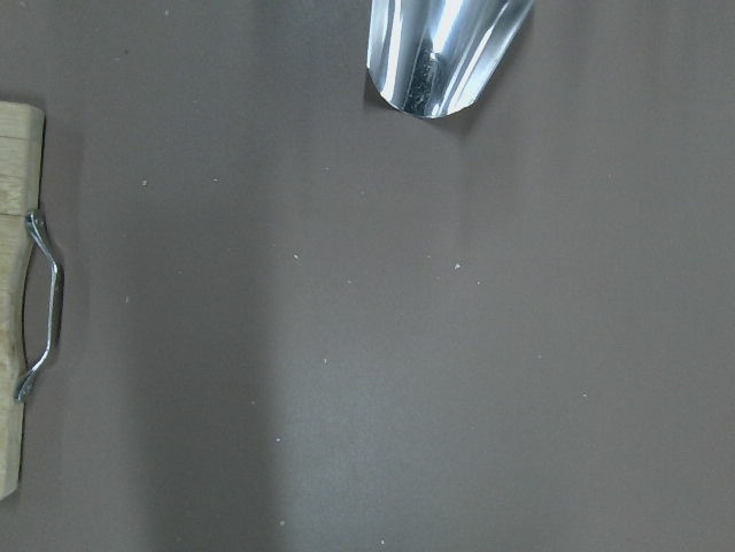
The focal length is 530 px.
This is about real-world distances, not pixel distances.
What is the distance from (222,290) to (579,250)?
22.8 cm

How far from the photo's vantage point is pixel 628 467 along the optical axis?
13.85 inches

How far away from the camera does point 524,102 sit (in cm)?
33.1

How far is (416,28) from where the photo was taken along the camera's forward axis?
0.304m

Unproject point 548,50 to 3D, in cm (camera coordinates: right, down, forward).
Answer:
(11.1, -13.9, 32.9)

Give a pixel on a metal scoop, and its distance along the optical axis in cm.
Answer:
[442, 52], 30.9 cm

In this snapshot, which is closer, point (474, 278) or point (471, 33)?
point (471, 33)

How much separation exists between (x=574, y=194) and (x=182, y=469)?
1.000 ft

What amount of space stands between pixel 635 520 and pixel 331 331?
0.790ft

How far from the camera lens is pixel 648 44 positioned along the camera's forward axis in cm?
33.1

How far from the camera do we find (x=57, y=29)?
0.319 meters

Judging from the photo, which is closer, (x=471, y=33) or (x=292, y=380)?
(x=471, y=33)

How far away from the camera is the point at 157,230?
1.083 ft

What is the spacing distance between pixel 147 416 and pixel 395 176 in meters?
0.218

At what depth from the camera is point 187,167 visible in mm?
328

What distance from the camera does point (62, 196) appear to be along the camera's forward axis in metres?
0.326

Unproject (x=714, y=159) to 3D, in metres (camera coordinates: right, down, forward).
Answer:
(0.221, -0.074, 0.339)
